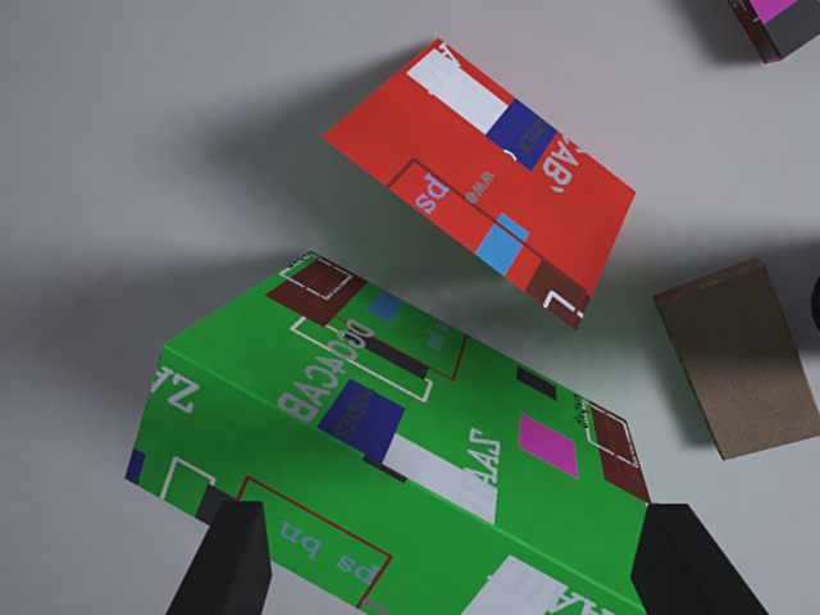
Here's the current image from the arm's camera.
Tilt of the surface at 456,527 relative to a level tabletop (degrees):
0°
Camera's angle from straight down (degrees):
24°
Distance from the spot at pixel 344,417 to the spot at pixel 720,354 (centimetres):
16.8 cm
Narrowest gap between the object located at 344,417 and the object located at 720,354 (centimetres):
3.3 cm
